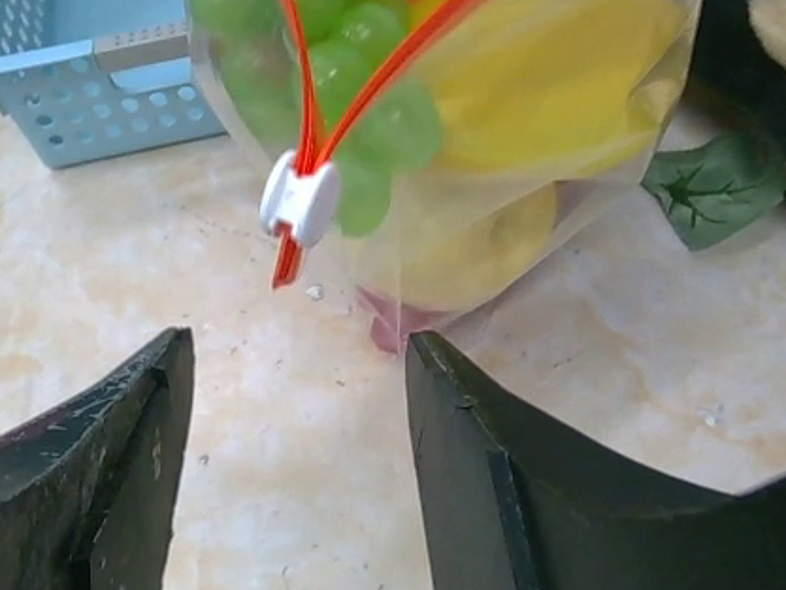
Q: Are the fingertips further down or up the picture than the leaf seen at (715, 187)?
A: The fingertips are further down in the picture.
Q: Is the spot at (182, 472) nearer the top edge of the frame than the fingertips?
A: No.
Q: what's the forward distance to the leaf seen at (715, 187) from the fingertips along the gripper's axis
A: Roughly 6.5 inches.
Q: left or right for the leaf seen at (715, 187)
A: The leaf seen at (715, 187)? right.
